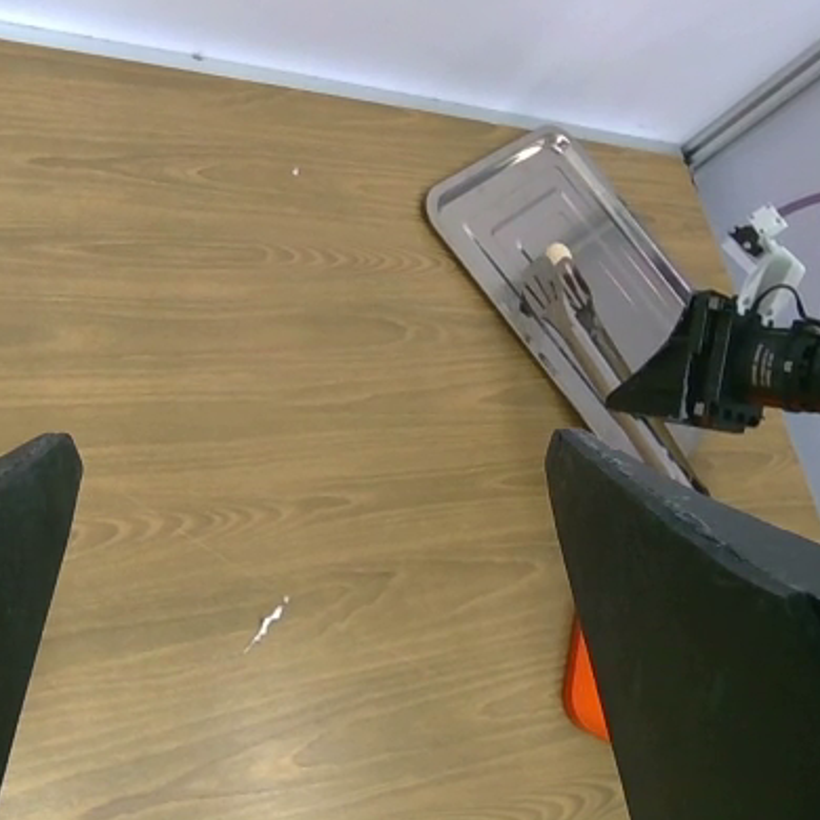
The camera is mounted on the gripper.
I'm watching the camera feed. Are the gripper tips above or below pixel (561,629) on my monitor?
Above.
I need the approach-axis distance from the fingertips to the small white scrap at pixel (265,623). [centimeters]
Approx. 12.8 cm.
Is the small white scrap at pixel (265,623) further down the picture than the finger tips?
Yes.
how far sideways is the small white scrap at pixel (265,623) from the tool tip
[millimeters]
33 mm left.
